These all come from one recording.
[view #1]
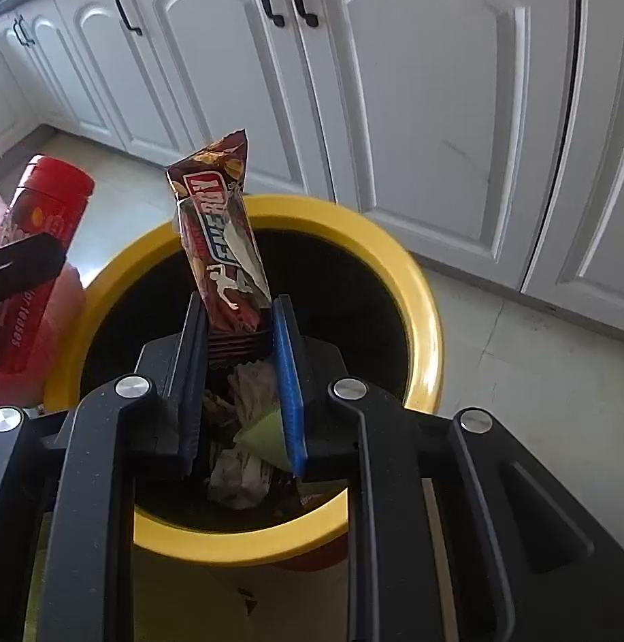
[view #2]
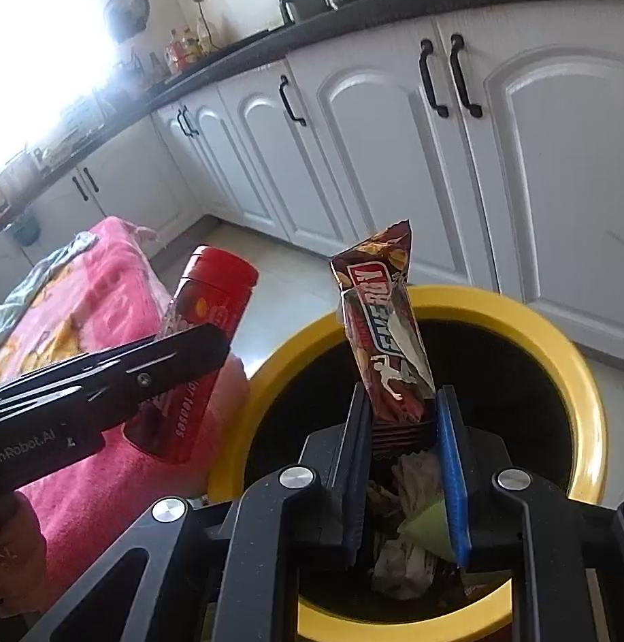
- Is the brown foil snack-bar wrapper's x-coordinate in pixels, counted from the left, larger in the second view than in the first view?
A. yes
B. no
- A
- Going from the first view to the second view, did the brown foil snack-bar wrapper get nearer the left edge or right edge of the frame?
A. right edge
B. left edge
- A
